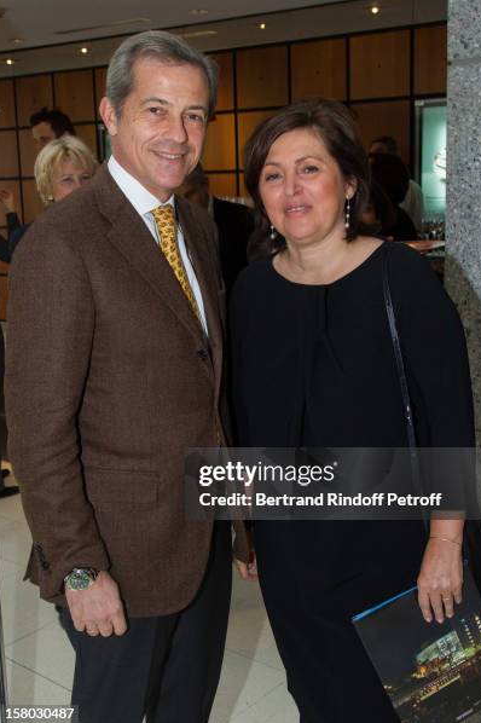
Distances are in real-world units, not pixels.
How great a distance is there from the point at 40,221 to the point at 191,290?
14.0 inches

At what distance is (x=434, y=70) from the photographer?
7.90 metres

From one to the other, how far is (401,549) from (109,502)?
64cm

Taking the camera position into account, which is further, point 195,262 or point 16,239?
point 16,239

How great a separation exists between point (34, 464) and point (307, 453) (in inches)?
22.6

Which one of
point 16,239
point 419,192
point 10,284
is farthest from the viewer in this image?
point 419,192

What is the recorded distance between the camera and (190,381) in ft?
5.13

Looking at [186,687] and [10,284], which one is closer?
[10,284]

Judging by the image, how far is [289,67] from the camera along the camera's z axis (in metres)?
8.83

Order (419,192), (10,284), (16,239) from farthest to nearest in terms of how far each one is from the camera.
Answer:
(419,192)
(16,239)
(10,284)

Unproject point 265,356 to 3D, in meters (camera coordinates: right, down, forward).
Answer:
(0.05, -0.01, 1.76)

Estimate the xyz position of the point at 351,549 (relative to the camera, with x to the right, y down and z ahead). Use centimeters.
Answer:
(24, 41, 171)

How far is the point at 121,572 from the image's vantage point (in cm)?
158

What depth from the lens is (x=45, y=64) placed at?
1067 centimetres

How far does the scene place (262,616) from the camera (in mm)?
3189

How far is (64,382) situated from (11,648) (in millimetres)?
1931

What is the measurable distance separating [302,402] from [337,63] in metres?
7.62

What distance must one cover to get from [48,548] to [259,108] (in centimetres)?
837

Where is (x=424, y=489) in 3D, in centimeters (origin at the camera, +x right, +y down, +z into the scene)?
(39, 27, 166)

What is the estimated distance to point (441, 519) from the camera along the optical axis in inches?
64.8

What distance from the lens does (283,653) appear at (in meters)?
1.86

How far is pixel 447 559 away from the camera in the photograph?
1.63 meters
